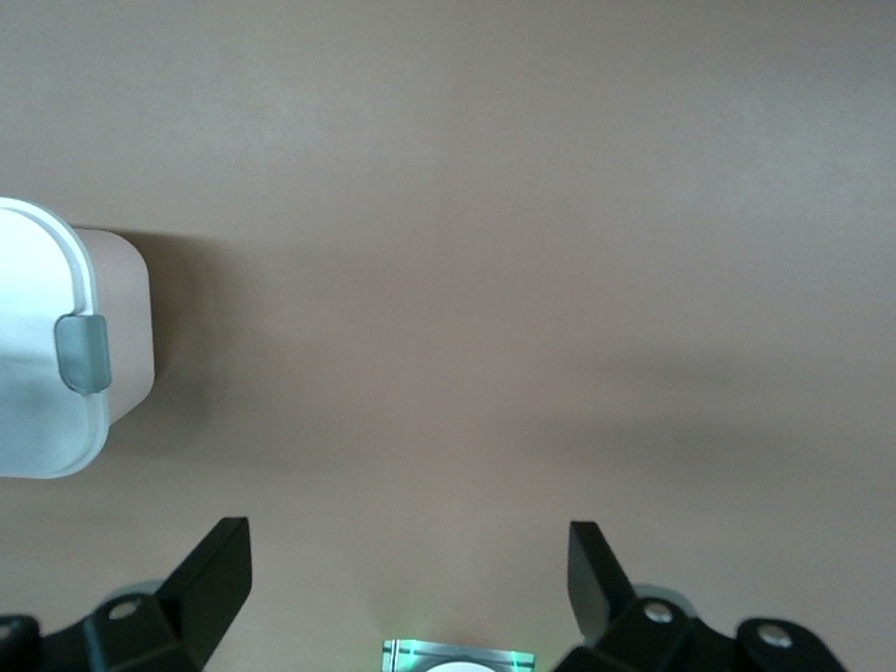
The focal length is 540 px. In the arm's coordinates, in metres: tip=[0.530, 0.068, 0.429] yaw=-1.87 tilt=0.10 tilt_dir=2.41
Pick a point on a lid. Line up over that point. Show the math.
Lid: at (53, 343)
Where the gripper would land: (454, 310)
Error right in the picture ≈ -0.330 m
Error up in the picture ≈ 0.000 m
Picture right, in the arm's axes = (cos(yaw), sin(yaw)) = (cos(-1.87), sin(-1.87)) = (-0.295, -0.956)
Picture up, in the arm's axes = (-sin(yaw), cos(yaw)) = (0.956, -0.295)
Move = error right × picture right + error up × picture up = -0.330 × (-0.295, -0.956) + 0.000 × (0.956, -0.295) = (0.097, 0.315) m
Target = tip + move = (0.530, 0.068) + (0.097, 0.315) = (0.627, 0.383) m
Length of the move = √(0.097² + 0.315²) = 0.330 m
Lined up already (within 0.02 m)? 0.330 ≥ 0.02, so no
